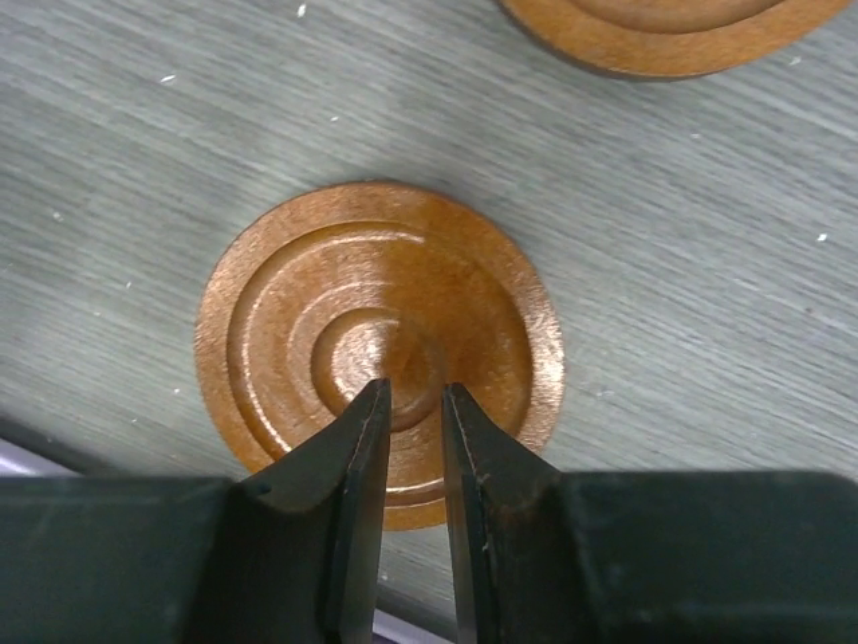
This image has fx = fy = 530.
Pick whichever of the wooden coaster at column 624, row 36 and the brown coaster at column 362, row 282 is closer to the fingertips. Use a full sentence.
Comparing distances from the fingertips to the wooden coaster at column 624, row 36 and to the brown coaster at column 362, row 282, the shorter one belongs to the brown coaster.
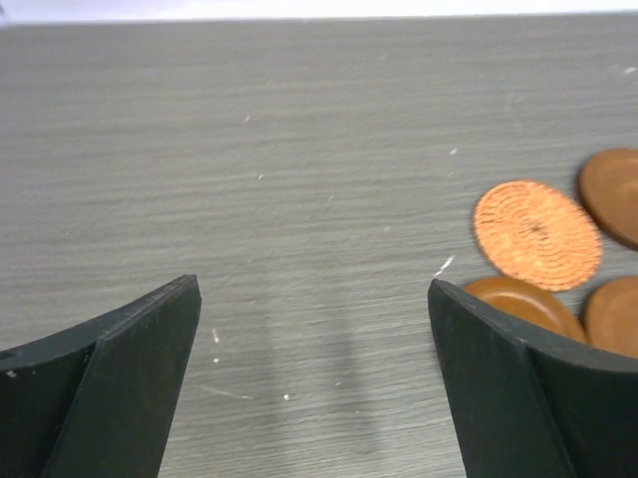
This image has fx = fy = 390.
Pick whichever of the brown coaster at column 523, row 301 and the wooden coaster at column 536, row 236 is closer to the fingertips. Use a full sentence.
Comparing distances from the fingertips to the brown coaster at column 523, row 301 and to the wooden coaster at column 536, row 236, the shorter one belongs to the brown coaster.
